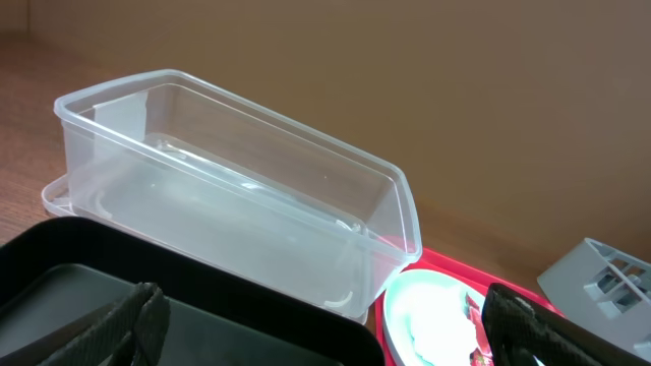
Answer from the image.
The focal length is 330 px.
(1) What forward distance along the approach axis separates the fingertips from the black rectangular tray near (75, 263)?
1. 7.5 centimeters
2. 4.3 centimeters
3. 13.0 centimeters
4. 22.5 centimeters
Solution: 3
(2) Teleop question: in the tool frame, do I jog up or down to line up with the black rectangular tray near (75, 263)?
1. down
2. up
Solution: 1
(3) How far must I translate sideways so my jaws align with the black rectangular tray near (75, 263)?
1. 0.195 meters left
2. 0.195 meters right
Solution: 1
